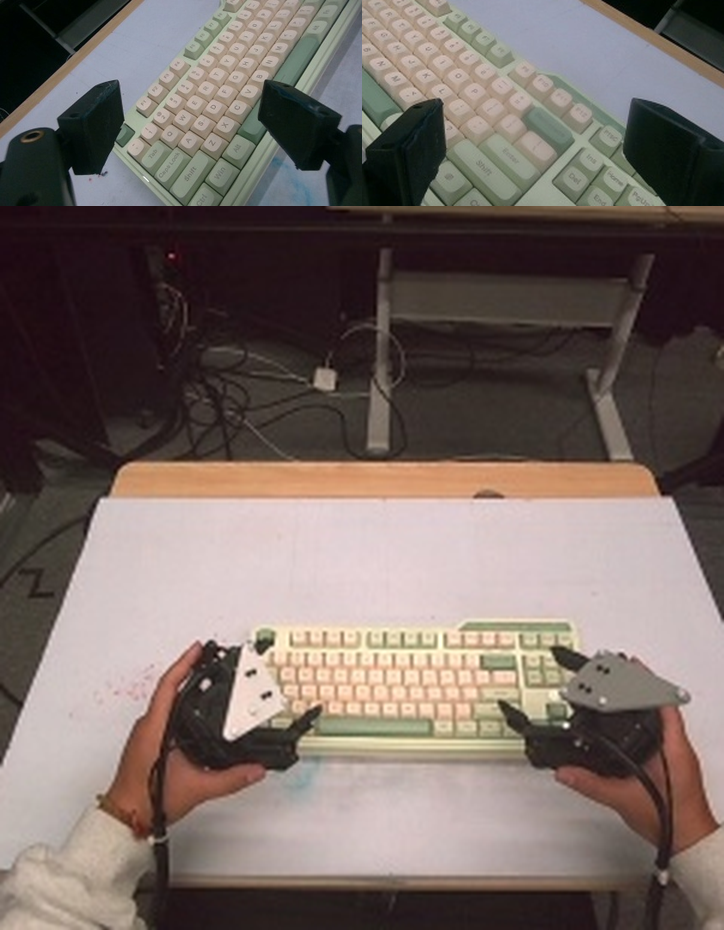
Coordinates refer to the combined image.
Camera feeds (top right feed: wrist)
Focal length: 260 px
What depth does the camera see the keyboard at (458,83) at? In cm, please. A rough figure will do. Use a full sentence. In this image, the depth of the keyboard at (458,83) is roughly 19 cm.
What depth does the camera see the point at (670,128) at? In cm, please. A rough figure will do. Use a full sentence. In this image, the depth of the point at (670,128) is roughly 8 cm.
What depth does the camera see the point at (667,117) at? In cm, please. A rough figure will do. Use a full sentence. In this image, the depth of the point at (667,117) is roughly 8 cm.
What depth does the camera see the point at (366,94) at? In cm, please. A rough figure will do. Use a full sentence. In this image, the depth of the point at (366,94) is roughly 16 cm.
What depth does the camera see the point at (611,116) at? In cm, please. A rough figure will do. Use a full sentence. In this image, the depth of the point at (611,116) is roughly 22 cm.
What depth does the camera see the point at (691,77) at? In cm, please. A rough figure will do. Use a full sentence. In this image, the depth of the point at (691,77) is roughly 37 cm.
